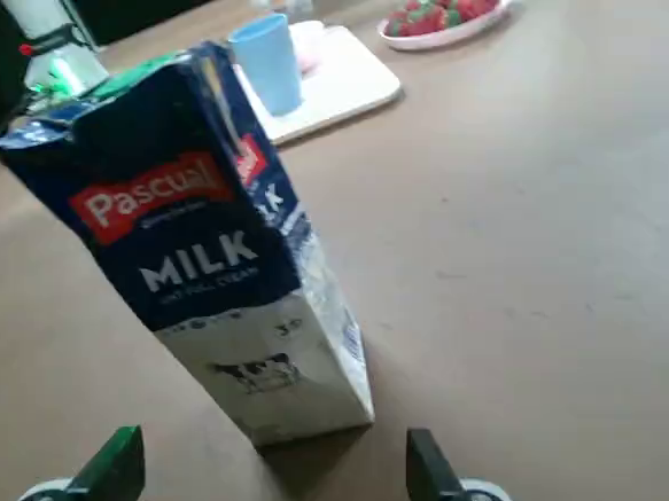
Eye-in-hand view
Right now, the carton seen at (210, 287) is 60 mm from the gripper tips.
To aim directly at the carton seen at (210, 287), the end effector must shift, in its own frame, up.
